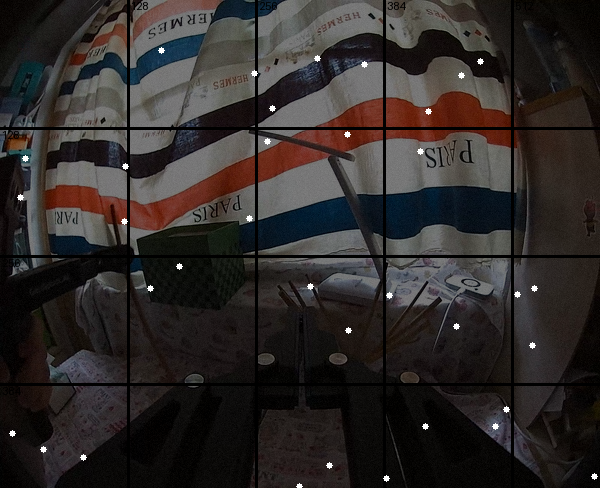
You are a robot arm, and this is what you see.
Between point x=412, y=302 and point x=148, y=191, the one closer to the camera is point x=412, y=302.
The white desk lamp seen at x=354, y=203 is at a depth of thirty-five centimetres.
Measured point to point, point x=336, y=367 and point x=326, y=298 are thirty-two centimetres apart.
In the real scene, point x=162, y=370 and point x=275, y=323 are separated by twenty-eight centimetres, point to point.
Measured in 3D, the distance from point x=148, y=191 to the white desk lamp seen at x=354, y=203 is forty-two centimetres.
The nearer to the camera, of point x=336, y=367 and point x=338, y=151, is point x=336, y=367.
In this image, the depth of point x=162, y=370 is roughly thirty-eight centimetres.
